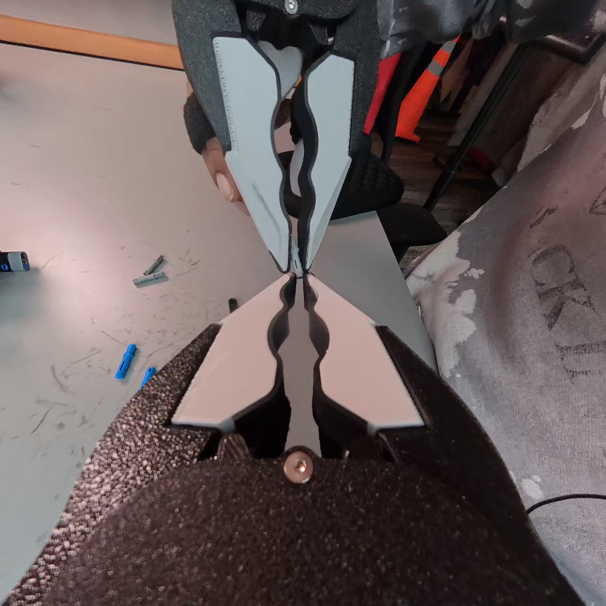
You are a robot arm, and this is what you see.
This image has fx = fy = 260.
Prompt: Please estimate how far point (x=302, y=68) lies from point (x=531, y=93). In cm, please. Number only.
Response: 157.0

Prompt: Distance of point (x=531, y=93) from the lens? In cm, please. Number only.
Response: 109.4

Prompt: Estimate depth: point (x=321, y=301). In cm, please. Number only.
Response: 11.1

Prompt: Point (x=447, y=376) — depth? In cm, please. Number only.
Response: 19.7

Prompt: farther from camera: point (x=302, y=68) or point (x=497, y=9)?
Response: point (x=497, y=9)

Prompt: Estimate depth: point (x=444, y=78). In cm, please. Number only.
Response: 241.7

Prompt: Along the viewing direction, how far away is point (x=5, y=104)? In cm, please. Number only.
Response: 33.1

Prompt: How far is point (x=444, y=78) from point (x=321, y=301)? In cm, please. Number only.
Response: 340.0

